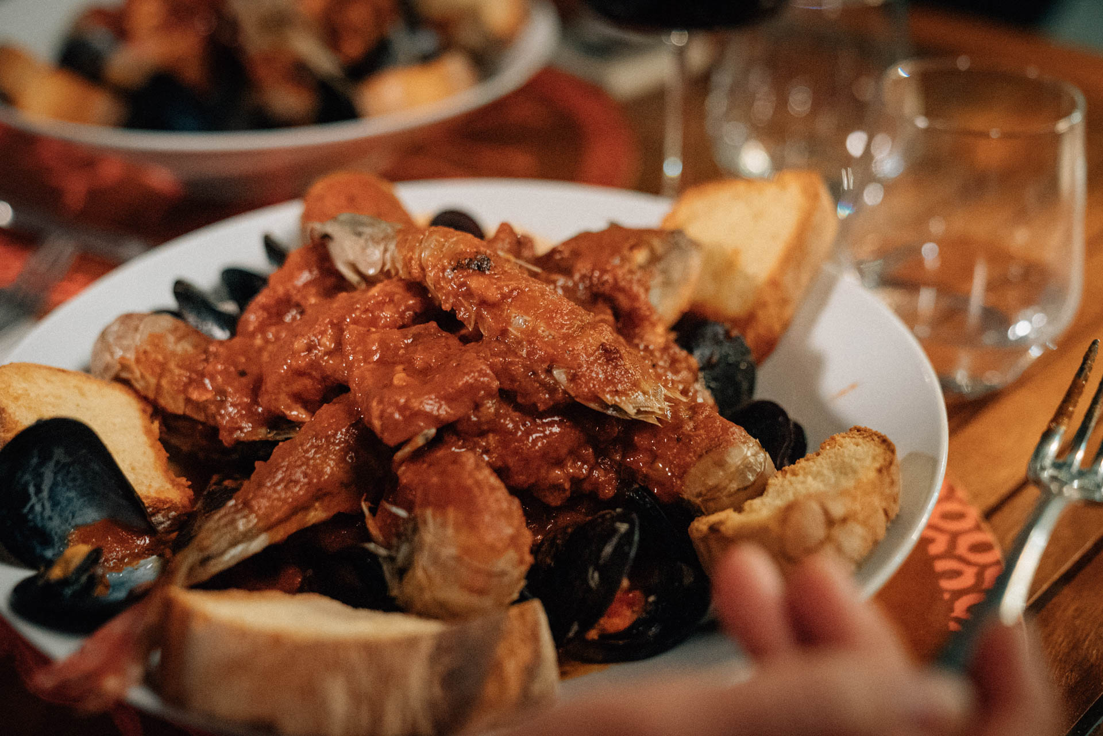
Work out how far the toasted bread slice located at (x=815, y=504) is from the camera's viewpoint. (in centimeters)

27 cm

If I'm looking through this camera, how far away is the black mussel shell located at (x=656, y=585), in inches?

11 in

